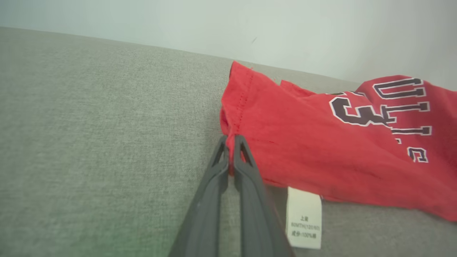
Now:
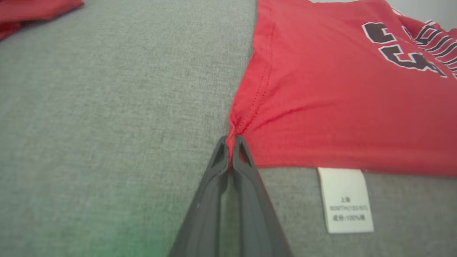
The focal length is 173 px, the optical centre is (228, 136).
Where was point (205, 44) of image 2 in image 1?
[54, 170]
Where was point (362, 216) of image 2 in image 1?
moved
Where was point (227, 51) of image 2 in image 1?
[86, 180]
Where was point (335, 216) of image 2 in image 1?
moved
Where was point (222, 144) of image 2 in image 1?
on the gripper
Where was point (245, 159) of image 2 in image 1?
on the gripper
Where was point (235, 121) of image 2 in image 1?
moved
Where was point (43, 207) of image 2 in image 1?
out of view
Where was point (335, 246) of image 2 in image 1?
out of view
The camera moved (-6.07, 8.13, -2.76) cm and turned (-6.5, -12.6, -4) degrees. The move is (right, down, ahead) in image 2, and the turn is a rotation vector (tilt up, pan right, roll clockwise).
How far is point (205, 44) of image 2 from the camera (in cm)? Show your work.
Match in image 1: (54, 170)
Lens distortion: too large to triangulate
Depth by eye ≈ 14.8 cm
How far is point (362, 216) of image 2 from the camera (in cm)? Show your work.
Match in image 1: it moved, so can't triangulate
Depth by eye ≈ 9.2 cm
